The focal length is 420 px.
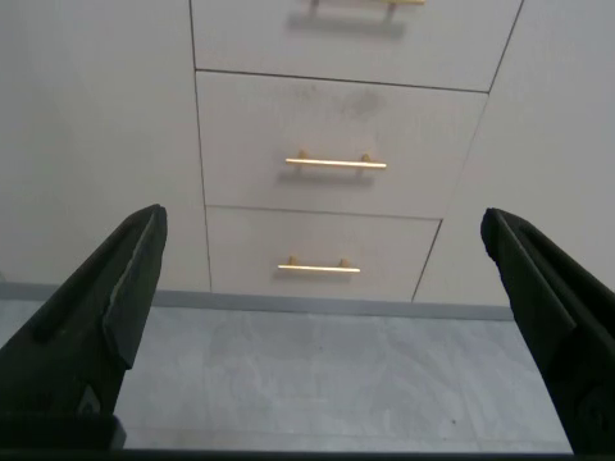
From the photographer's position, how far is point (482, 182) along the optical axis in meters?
0.716

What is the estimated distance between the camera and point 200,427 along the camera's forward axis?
705 millimetres

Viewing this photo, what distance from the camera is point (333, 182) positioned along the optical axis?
70.1 centimetres

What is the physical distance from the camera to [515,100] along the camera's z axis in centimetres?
62.4

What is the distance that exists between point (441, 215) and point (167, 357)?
22.82 inches

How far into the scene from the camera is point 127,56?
55.5 cm

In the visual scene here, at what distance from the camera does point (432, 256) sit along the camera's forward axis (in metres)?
0.834

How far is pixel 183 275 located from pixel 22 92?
1.369 ft

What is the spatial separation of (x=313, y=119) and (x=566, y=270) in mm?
562

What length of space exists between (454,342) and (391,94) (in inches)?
21.10

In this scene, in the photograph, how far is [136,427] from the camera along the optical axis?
0.700 meters

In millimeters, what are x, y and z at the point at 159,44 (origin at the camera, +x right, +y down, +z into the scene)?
(-195, -246, 546)

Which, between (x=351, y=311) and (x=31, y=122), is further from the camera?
(x=351, y=311)

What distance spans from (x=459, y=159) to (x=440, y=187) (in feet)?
0.191

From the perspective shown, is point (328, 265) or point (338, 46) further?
point (328, 265)

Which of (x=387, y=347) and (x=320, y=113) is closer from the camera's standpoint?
(x=320, y=113)

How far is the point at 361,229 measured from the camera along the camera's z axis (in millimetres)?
774

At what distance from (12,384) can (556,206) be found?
85.8 cm

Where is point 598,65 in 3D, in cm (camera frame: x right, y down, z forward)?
(40.9, -23.2, 59.6)

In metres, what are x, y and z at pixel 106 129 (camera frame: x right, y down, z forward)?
(-0.303, -0.152, 0.624)

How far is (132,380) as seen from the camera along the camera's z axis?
76.6cm
